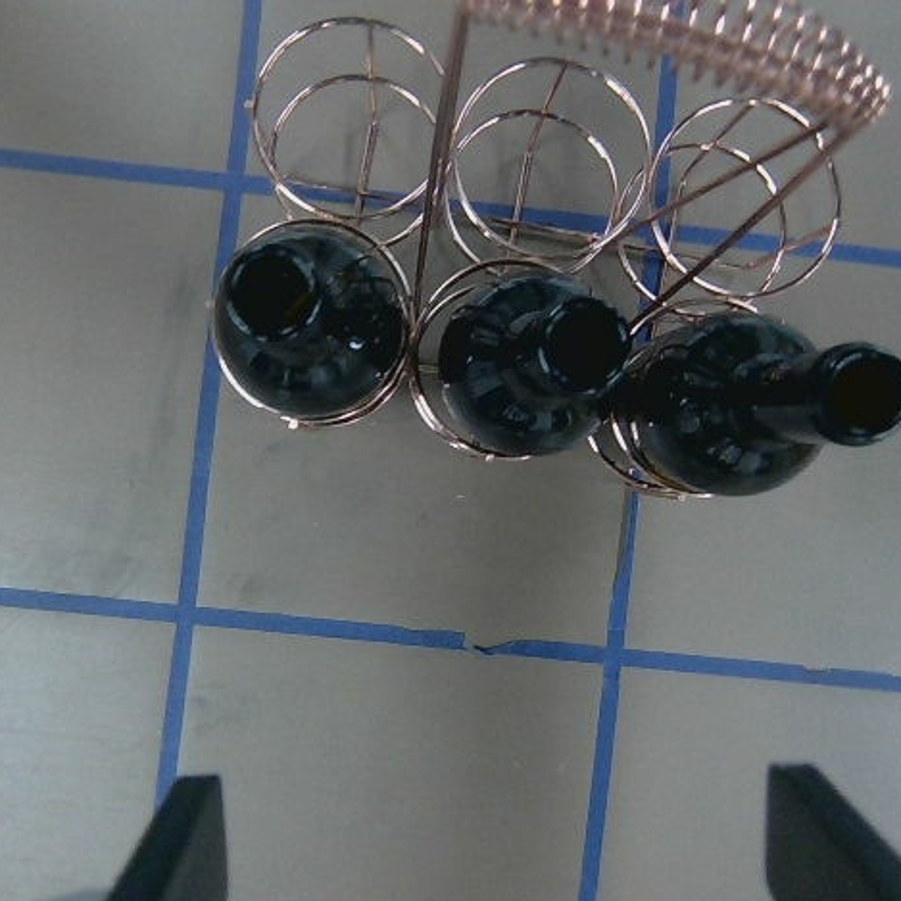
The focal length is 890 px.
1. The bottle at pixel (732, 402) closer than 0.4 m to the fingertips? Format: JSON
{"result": true}
